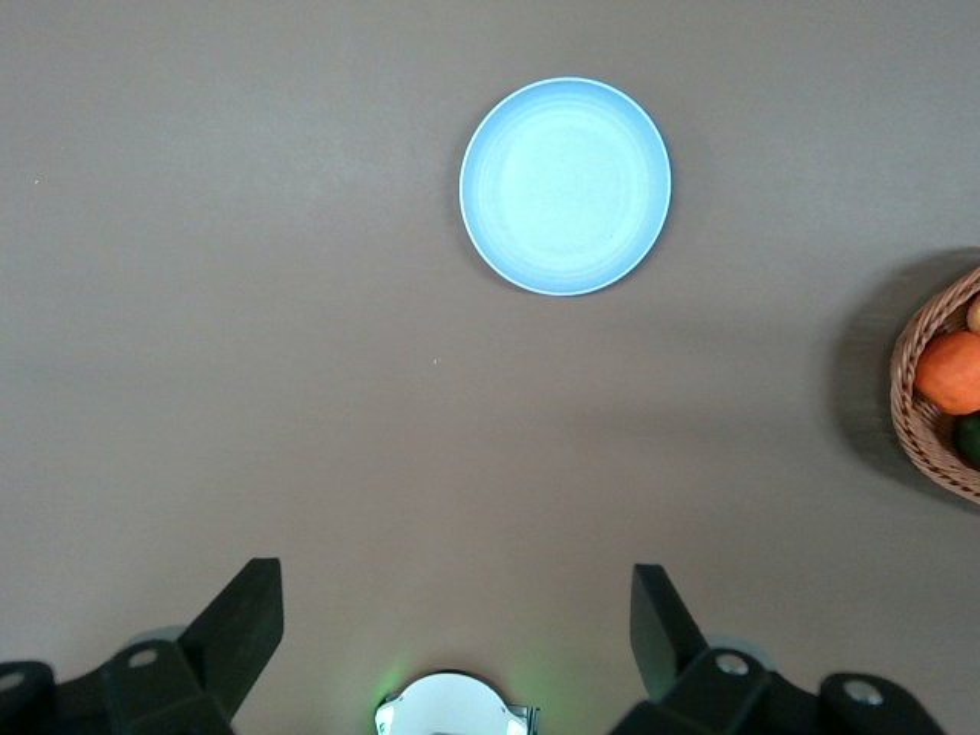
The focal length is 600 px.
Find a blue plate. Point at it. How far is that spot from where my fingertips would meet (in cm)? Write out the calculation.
Where the fingertips would meet: pixel (457, 598), depth ~ 16.4 cm
Blue plate: pixel (565, 186), depth ~ 57.4 cm
Forward = object depth - fingertip depth = 57.4 - 16.4 = 41.0 cm
Right of the fingertips ~ 7.9 cm
Down from the fingertips ~ -24.4 cm
Distance = sqrt(forward**2 + right**2 + down**2) = sqrt(41.0**2 + 7.9**2 + (-24.4)**2) = 48.4 cm
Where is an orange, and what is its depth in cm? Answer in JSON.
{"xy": [950, 371], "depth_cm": 53.0}
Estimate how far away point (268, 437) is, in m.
0.665
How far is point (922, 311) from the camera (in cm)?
55.8
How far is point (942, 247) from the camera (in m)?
0.576
